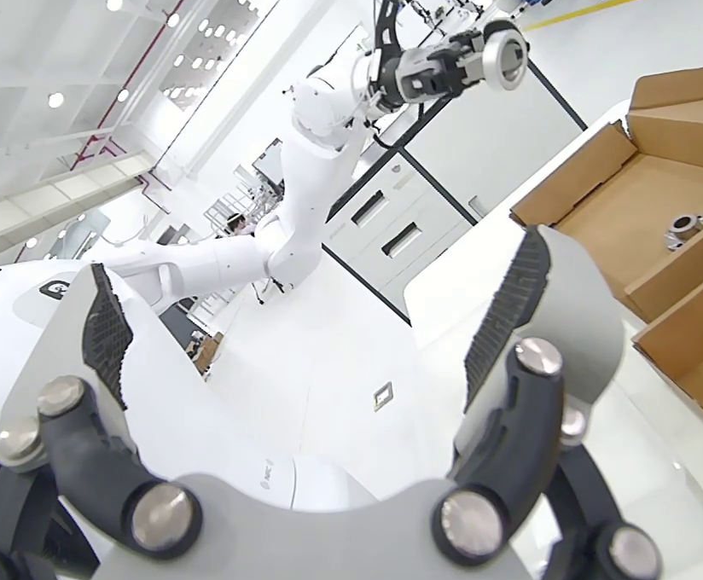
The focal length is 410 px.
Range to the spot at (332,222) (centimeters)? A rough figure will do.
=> 111 cm
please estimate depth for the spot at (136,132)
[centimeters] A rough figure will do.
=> 541 cm
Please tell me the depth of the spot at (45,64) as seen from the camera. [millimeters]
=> 3803 mm
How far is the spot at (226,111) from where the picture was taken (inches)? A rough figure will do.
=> 207 in
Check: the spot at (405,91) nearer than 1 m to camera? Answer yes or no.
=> yes
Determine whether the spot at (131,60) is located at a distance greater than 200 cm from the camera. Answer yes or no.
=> yes
